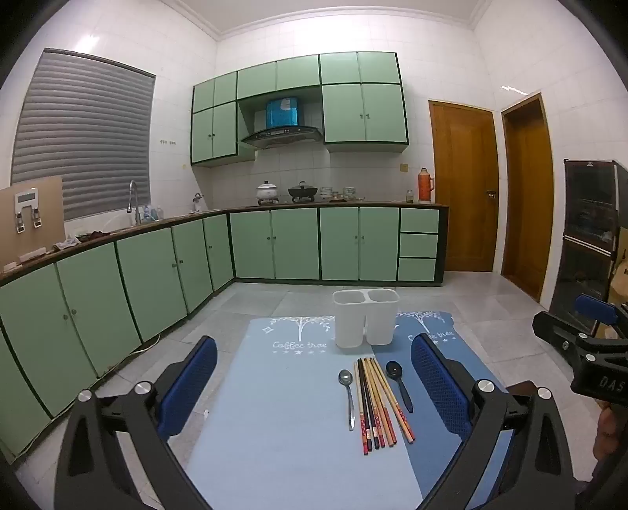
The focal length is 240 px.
> Find the real distance, not the image one, between the white two-compartment utensil holder at (366, 318) and the metal spoon at (347, 392). I need it in metres.
0.19 meters.
> Distance of the light blue mat at (275, 412) from the lens, in metres?
0.37 meters.
> Along the viewing direction, how far away is the black spoon at (396, 375), in metres?
0.43 meters.
> What's the distance to the metal spoon at (347, 392) from the camera position, in metres?
0.41 meters.
> Find the real distance, not the image one, between the point at (226, 288) and the point at (245, 288). I need it in metres.
0.22 meters.
